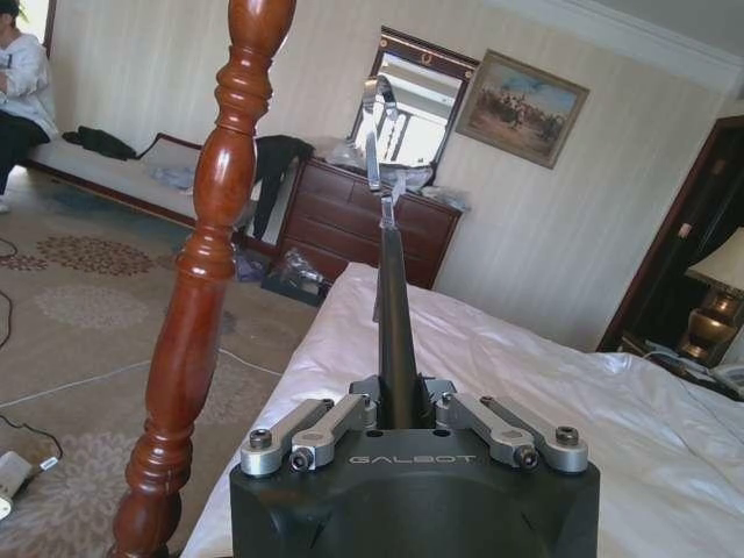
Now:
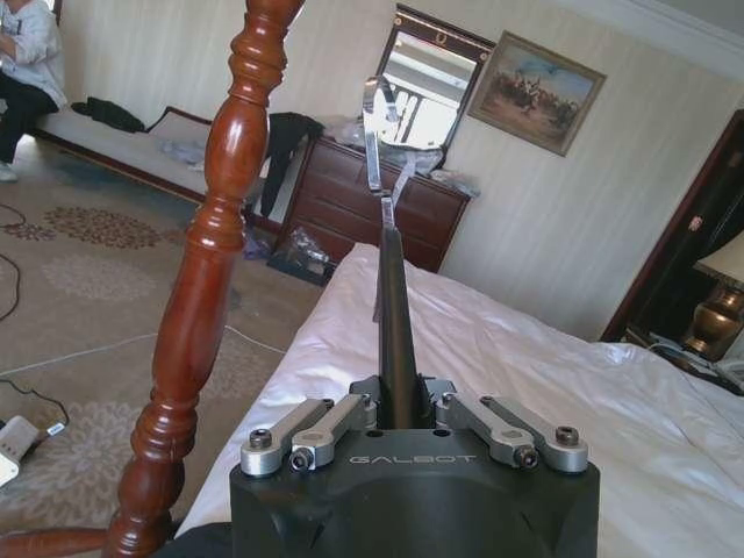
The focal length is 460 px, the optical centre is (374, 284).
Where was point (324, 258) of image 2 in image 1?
[319, 278]
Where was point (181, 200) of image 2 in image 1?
[174, 225]
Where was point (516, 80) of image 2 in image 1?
[502, 97]
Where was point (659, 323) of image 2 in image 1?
[654, 331]
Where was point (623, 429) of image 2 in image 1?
[623, 441]
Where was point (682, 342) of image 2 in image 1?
[679, 349]
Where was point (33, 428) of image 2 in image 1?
[25, 463]
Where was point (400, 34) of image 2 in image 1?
[386, 55]
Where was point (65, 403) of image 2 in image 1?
[58, 436]
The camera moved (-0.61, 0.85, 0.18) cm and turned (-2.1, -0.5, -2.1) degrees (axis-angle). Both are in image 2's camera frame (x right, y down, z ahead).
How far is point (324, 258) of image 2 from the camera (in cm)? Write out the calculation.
Match in image 1: (319, 278)
Lens distortion: small
Corrected for the turn = (319, 278) rotated by (2.1, 0.5, 2.1) degrees = (324, 259)
Parallax in y = 259 − 258 = 1 px, too small to triangulate
Estimated depth ≈ 327.5 cm
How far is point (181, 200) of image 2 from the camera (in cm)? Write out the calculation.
Match in image 1: (174, 225)
Lens distortion: small
Corrected for the turn = (174, 225) rotated by (2.1, 0.5, 2.1) degrees = (180, 201)
Parallax in x = 180 − 181 = -1 px, too small to triangulate
Estimated depth ≈ 355.7 cm
